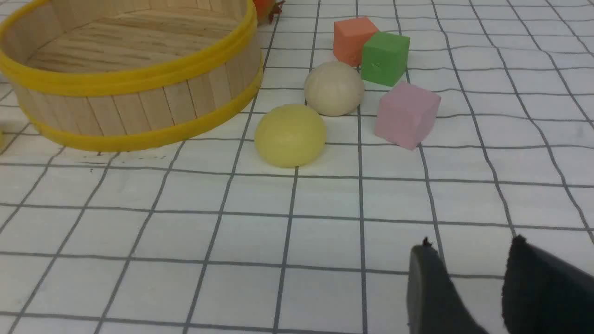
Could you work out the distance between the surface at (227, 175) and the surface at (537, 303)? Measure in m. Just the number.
0.277

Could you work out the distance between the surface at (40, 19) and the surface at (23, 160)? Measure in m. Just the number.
0.142

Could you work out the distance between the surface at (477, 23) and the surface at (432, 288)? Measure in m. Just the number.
0.500

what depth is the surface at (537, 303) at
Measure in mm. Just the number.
92

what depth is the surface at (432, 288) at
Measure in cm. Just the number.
8.9

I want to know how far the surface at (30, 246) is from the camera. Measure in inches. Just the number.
11.9

